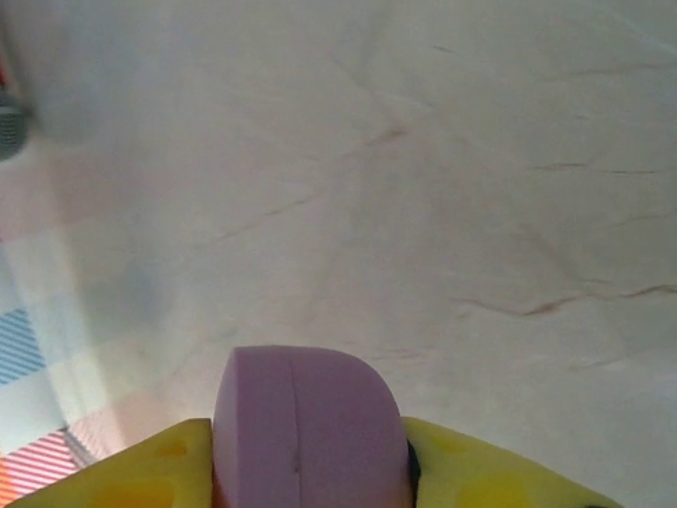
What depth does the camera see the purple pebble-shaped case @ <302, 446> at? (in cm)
7.2 centimetres
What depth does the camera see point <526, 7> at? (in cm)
10.5 centimetres
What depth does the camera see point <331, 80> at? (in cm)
14.7 centimetres
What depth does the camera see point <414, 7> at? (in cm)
12.2 centimetres
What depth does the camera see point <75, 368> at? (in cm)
51.6 centimetres
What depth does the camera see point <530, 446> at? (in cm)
13.8 centimetres
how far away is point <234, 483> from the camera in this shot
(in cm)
6.8 centimetres
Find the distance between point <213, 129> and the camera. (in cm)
19.7 centimetres
